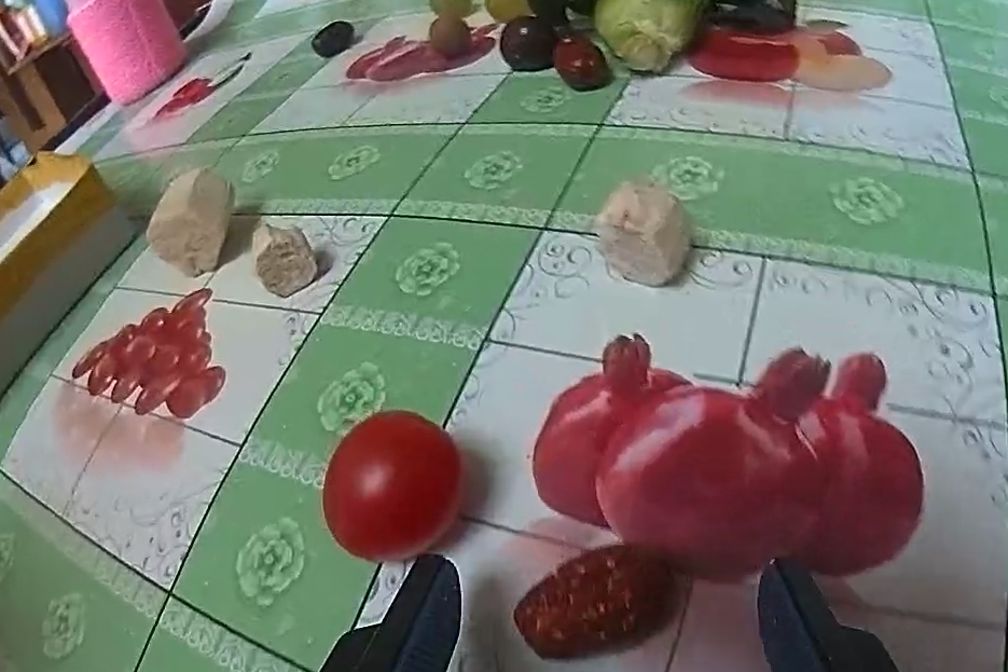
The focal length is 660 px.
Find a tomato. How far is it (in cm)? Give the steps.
Location: (394, 478)
Edge pixels: (391, 411), (391, 559)
Size in the image = 559 − 411 = 148 px
True size ≈ 3.0 cm
Depth = focal length × true size / size in the image = 660 × 3.0 / 148 = 13.4 cm
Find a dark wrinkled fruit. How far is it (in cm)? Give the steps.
Location: (604, 600)
Edge pixels: (525, 639), (668, 568)
Size in the image = √((668 − 525)² + (639 − 568)²) = 160 px
True size ≈ 3.0 cm
Depth = focal length × true size / size in the image = 660 × 3.0 / 160 = 12.4 cm
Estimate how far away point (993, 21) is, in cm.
26.8
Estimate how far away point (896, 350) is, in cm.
15.5
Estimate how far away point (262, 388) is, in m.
0.177
